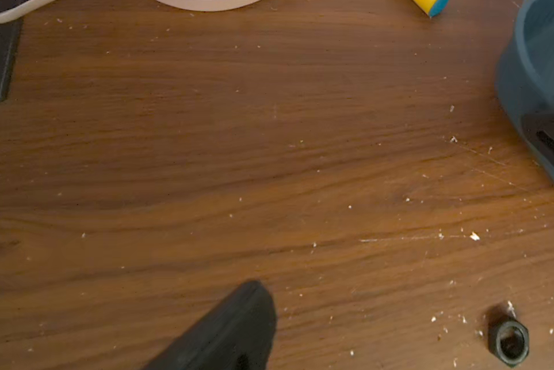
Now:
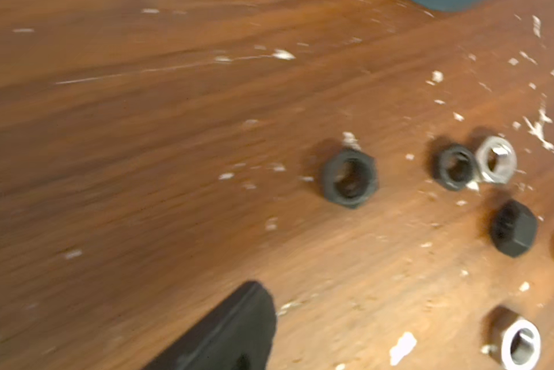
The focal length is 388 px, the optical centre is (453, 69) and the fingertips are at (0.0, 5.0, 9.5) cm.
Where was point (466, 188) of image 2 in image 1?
out of view
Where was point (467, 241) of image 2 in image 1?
out of view
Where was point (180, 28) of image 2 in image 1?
[421, 212]
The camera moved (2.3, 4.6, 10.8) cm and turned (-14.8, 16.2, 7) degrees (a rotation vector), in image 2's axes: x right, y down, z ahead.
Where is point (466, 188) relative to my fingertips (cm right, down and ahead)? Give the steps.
In image 1: out of view, so can't triangulate
Estimated depth ≈ 21.4 cm
Right of the camera ≈ 0.7 cm
Down from the camera ≈ 6.0 cm
From the fingertips = (right, down, depth) - fingertips = (0.7, 6.0, 21.4) - (0.0, 5.0, 9.5) = (0.7, 1.0, 11.9) cm
Between the fingers? no
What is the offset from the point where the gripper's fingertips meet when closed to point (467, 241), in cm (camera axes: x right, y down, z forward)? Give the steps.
In image 1: out of view, so can't triangulate
Estimated depth ≈ 20.9 cm
Right of the camera ≈ 0.8 cm
Down from the camera ≈ 8.6 cm
From the fingertips = (right, down, depth) - fingertips = (0.8, 8.6, 20.9) - (0.0, 5.0, 9.5) = (0.8, 3.6, 11.4) cm
Between the fingers? no
